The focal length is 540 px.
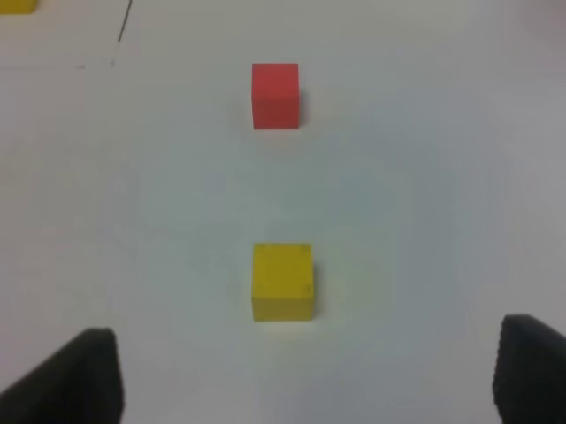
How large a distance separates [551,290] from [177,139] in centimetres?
31.8

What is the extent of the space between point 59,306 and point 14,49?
296mm

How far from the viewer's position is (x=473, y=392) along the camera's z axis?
34.5cm

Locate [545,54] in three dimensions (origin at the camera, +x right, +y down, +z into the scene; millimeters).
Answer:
(259, -158, 543)

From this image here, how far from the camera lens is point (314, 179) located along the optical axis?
1.457 feet

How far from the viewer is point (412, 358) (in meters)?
0.357

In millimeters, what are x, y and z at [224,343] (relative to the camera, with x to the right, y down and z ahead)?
(-41, 87, 361)

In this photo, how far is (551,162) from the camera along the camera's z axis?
0.459 meters

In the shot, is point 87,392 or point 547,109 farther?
point 547,109

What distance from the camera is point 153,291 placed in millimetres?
382

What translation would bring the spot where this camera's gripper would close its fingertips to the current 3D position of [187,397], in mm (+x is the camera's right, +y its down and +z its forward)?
(-63, 86, 219)

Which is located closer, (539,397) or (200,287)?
(539,397)

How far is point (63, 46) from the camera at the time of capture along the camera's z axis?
53.7 cm

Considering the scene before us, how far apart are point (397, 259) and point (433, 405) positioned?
0.346 feet

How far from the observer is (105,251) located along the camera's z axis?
1.314 ft

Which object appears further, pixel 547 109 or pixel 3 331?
pixel 547 109

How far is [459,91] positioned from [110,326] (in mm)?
369

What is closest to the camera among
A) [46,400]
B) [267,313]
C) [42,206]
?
[46,400]

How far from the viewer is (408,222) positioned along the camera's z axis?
0.420 m

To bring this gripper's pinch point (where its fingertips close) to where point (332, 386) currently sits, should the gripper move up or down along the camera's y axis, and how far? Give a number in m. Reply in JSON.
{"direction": "down", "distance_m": 0.081}

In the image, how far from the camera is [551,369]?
0.095 meters

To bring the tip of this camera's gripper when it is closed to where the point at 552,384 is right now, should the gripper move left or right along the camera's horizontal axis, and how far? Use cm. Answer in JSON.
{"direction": "right", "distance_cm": 4.3}

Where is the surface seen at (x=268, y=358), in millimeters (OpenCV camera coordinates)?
(-11, 96, 355)

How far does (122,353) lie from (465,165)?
0.395 m

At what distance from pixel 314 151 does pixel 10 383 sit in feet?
0.925

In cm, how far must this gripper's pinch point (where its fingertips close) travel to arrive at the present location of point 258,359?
24.4

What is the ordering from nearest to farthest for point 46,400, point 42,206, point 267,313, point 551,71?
point 46,400, point 267,313, point 42,206, point 551,71
